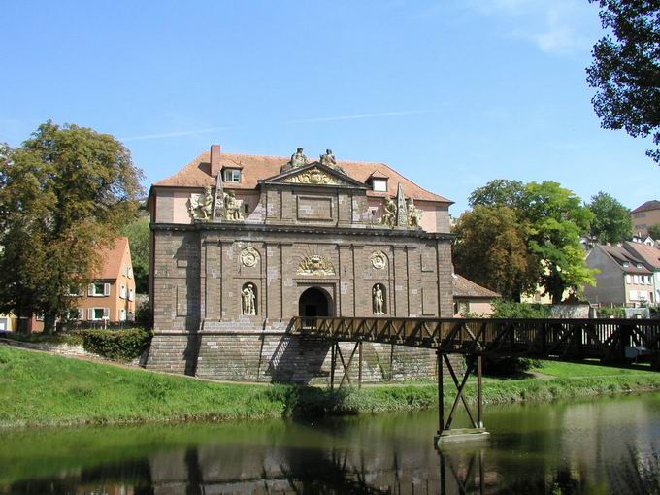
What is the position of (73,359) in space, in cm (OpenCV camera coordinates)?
(-1160, 507, 3053)

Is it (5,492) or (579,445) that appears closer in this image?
(5,492)

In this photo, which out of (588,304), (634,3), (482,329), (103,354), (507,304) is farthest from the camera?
(588,304)

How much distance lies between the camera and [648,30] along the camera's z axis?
17.0 metres

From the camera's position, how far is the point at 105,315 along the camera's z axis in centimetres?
4675

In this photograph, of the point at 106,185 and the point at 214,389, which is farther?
the point at 106,185

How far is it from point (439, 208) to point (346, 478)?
2440cm

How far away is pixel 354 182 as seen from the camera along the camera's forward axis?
3700 cm

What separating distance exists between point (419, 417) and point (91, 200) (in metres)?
20.0

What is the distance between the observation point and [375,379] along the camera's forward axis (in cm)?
3447

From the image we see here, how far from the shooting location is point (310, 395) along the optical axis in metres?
30.6

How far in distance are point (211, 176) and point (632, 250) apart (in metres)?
47.8

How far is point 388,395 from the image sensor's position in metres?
30.9

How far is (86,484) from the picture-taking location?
1898 centimetres

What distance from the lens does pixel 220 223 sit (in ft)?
114

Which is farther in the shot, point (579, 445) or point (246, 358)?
point (246, 358)

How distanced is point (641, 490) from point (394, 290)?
68.6 feet

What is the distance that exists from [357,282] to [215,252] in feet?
25.7

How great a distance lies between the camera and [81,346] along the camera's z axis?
33469mm

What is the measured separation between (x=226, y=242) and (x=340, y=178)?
281 inches

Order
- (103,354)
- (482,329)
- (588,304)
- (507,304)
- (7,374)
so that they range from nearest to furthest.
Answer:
(482,329)
(7,374)
(103,354)
(507,304)
(588,304)

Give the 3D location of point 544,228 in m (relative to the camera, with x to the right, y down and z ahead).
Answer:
(15.98, -1.41, 50.44)

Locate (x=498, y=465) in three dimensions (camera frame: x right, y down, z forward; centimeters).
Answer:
(506, 655, 2030)
